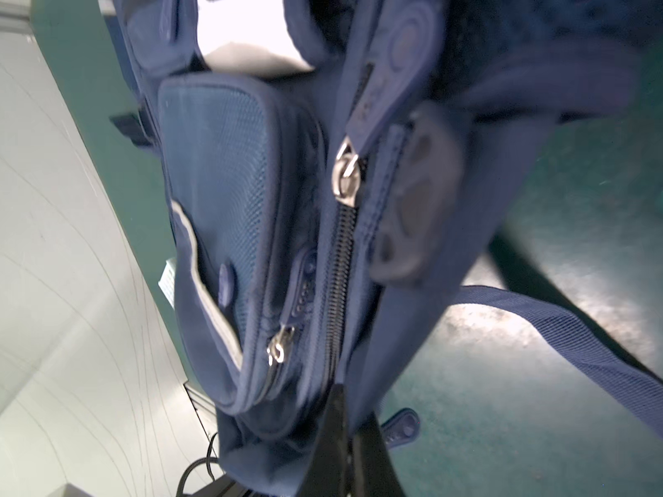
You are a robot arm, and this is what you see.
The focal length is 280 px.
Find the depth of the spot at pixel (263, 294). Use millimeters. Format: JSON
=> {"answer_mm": 103}
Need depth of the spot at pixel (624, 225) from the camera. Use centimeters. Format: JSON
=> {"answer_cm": 12.7}
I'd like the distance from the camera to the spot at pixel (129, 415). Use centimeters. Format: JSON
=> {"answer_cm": 61.3}
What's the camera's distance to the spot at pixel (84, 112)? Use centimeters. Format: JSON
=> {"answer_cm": 49.3}
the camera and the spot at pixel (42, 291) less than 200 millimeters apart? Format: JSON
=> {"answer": false}
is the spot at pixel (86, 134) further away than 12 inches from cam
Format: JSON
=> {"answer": true}
